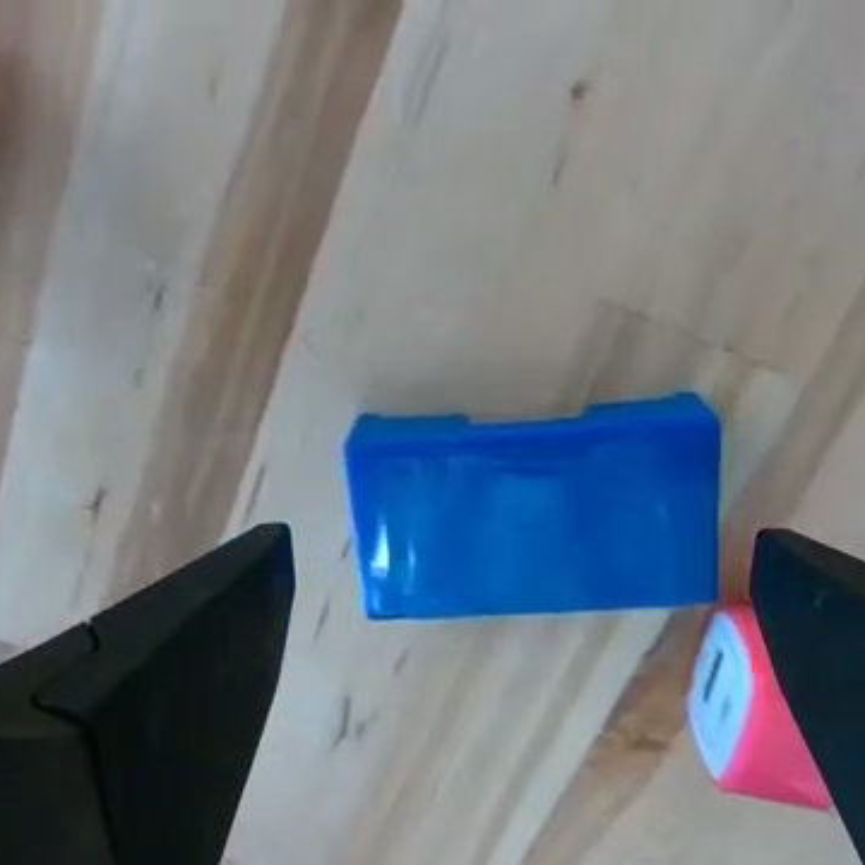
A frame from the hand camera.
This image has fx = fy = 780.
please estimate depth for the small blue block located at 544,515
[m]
0.130 meters

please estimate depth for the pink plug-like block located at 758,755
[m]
0.131 meters

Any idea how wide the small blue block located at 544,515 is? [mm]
34 millimeters

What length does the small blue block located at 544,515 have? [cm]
6.1 centimeters

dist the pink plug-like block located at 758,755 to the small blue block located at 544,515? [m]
0.055 meters

